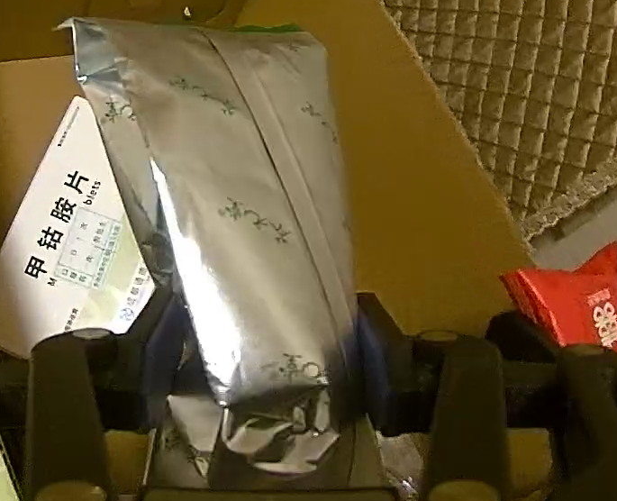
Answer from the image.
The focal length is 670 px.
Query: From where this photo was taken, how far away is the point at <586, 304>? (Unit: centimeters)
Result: ~19.9 centimeters
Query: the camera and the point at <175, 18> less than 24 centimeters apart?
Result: nope
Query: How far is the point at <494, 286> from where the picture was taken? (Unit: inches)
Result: ~11.5 inches
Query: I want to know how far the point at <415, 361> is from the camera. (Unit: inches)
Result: ~4.3 inches
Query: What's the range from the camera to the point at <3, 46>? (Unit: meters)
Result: ~0.336 meters
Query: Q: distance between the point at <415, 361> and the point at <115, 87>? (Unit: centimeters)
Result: ~7.4 centimeters
